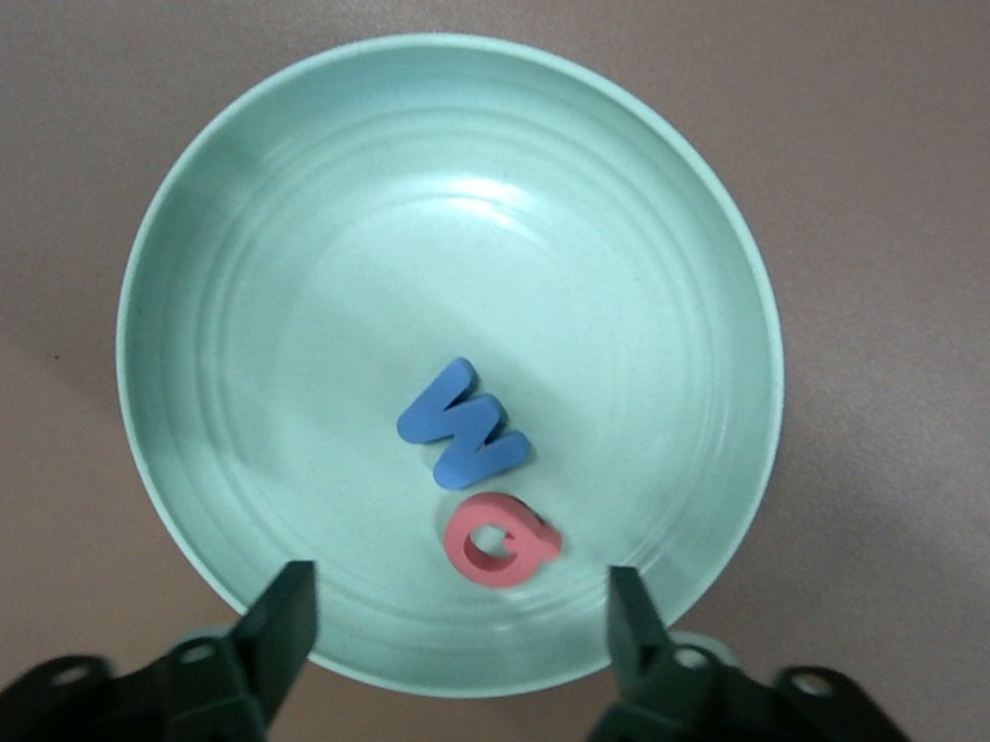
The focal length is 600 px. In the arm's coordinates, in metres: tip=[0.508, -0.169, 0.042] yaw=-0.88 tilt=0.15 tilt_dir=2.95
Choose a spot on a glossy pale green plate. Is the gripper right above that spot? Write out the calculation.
Glossy pale green plate: at (413, 201)
Where the gripper would land: (482, 540)
Gap right in the image ≈ -0.020 m
Gap up in the image ≈ 0.111 m
Image right, in the arm's axes = (cos(yaw), sin(yaw)) = (cos(-0.88), sin(-0.88)) = (0.637, -0.771)
Image up, in the arm's axes = (-sin(yaw), cos(yaw)) = (0.771, 0.637)
Move = gap right × image right + gap up × image up = -0.020 × (0.637, -0.771) + 0.111 × (0.771, 0.637) = (0.073, 0.086) m
New position = tip + move = (0.508, -0.169) + (0.073, 0.086) = (0.581, -0.083) m
Length of the move = √(0.073² + 0.086²) = 0.113 m
Lined up (within 0.02 m)? 0.113 ≥ 0.02, so no
